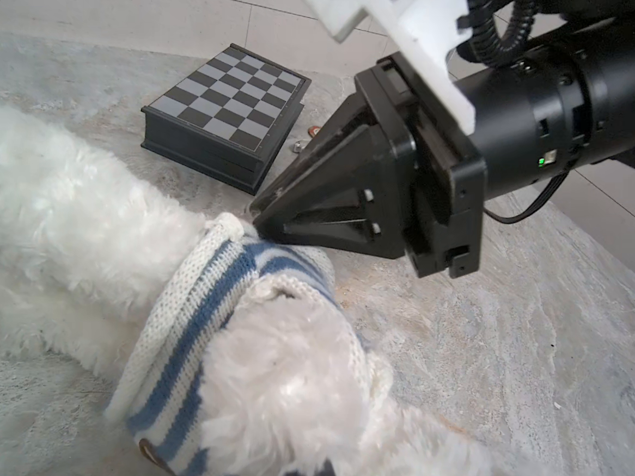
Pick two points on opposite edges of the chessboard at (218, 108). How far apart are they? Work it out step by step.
True span ≈ 13.1 cm
Edge pixels: (172, 88), (285, 139)
Span in the image = √((285 − 172)² + (139 − 88)²) = 124 px
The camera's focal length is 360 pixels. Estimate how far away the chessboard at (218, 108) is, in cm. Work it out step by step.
Distance = focal length × true span ÷ span in the image = 360 × 13.1 ÷ 124 = 38.0 cm
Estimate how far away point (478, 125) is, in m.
0.156
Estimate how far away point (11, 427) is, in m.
0.193
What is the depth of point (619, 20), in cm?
15.1
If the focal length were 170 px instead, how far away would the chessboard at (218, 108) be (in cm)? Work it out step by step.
Distance = focal length × true span ÷ span in the image = 170 × 13.1 ÷ 124 = 18.0 cm
